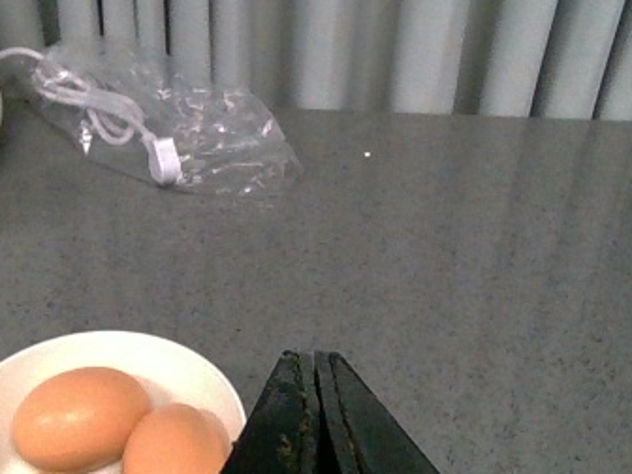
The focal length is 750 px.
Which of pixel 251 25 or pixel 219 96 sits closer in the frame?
pixel 219 96

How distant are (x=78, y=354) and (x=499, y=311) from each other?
0.242m

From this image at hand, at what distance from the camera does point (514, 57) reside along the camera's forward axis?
67.2 cm

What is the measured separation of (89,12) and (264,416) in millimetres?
603

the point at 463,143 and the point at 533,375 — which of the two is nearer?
the point at 533,375

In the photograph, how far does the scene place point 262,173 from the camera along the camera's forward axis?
0.543 meters

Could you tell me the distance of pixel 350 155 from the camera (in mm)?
605

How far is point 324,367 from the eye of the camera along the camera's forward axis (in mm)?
96

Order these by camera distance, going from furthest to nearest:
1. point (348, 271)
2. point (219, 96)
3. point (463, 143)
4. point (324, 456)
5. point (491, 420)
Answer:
point (463, 143) → point (219, 96) → point (348, 271) → point (491, 420) → point (324, 456)

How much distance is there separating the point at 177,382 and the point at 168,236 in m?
0.174

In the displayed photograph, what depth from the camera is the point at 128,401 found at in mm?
311

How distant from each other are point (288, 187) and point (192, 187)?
0.071 metres

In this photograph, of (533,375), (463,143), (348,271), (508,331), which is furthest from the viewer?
(463,143)

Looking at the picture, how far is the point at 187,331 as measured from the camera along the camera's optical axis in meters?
0.407

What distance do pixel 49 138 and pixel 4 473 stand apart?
35.2 cm

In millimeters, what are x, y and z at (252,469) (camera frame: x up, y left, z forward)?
(-23, 6, 75)

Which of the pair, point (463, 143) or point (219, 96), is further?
point (463, 143)

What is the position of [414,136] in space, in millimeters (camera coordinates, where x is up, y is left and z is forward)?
(85, -82, 643)

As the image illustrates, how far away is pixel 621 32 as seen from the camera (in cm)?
66.7

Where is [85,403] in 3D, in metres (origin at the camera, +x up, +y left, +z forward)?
(-0.069, 0.095, 0.302)

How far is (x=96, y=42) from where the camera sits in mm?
604

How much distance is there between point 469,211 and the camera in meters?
0.542

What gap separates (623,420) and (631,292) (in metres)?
0.116
